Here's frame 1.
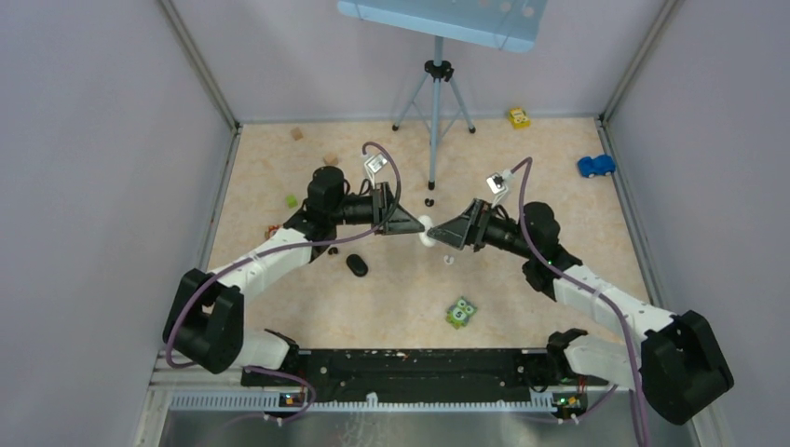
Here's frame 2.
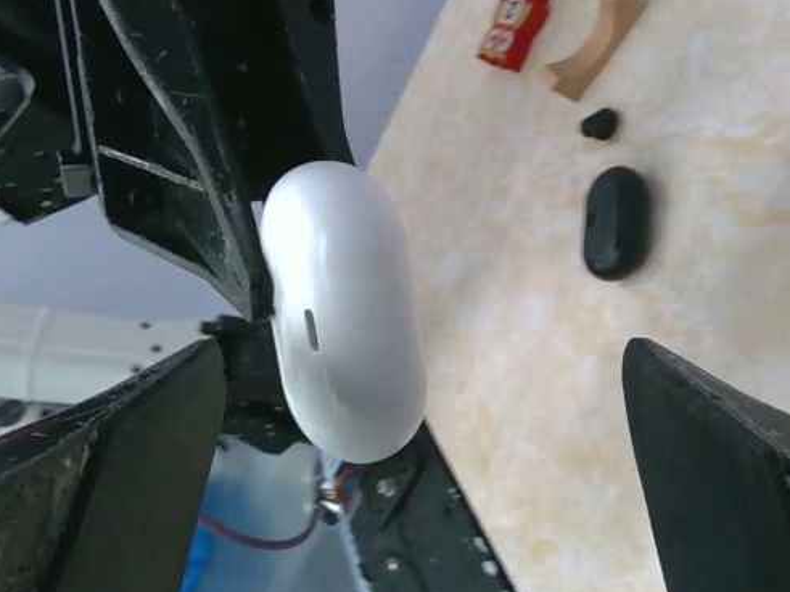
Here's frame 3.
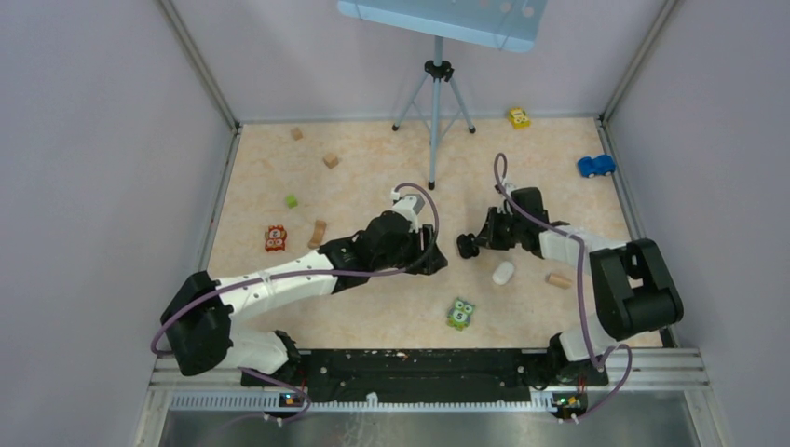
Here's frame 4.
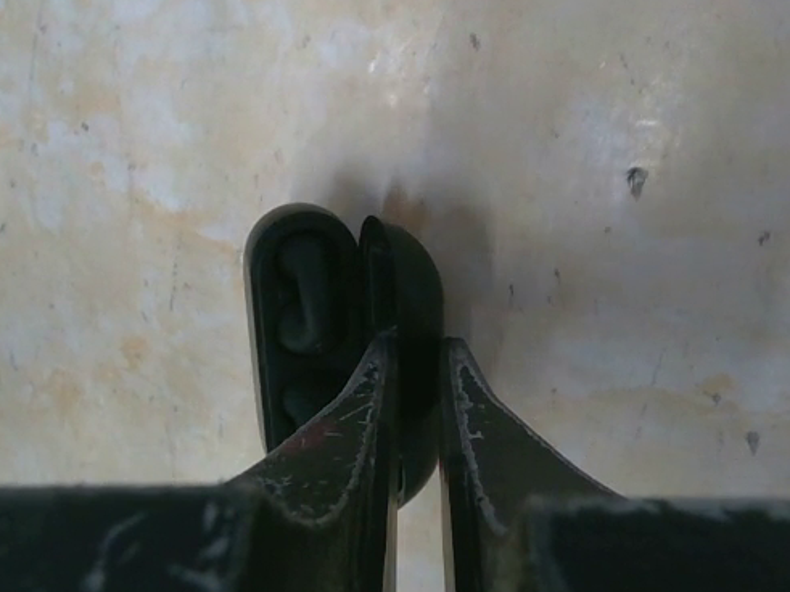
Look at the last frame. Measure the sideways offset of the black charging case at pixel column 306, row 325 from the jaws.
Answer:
left 2.4 cm
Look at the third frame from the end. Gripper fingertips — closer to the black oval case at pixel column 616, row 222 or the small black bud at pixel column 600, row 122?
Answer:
the black oval case
